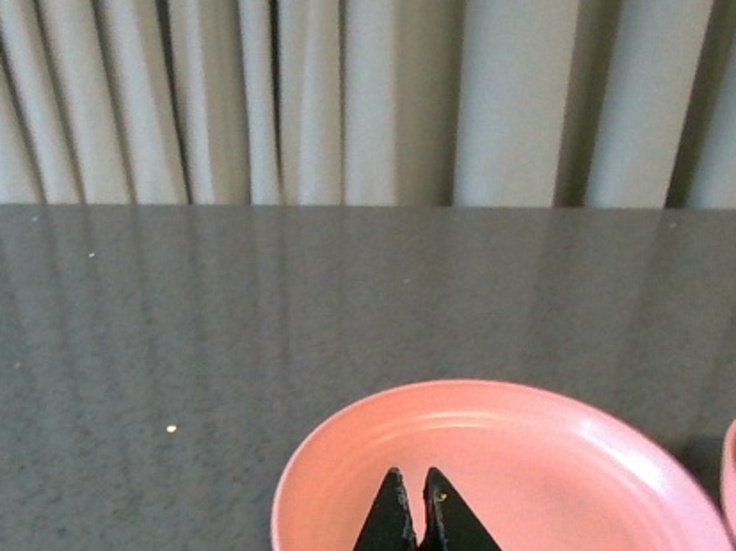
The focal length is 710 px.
Which object has the greater depth, point [82, 59] or the plate at pixel [587, 514]? point [82, 59]
Let me know the depth of point [107, 139]. 25.5 inches
distance from camera to point [459, 454]? 14.5 inches
Which one is closer up, point [96, 487] or point [164, 237]? point [96, 487]
Give the depth of point [706, 219] relative to the camera. 27.3 inches
What's the distance to point [479, 48] from the camera position? 24.8 inches
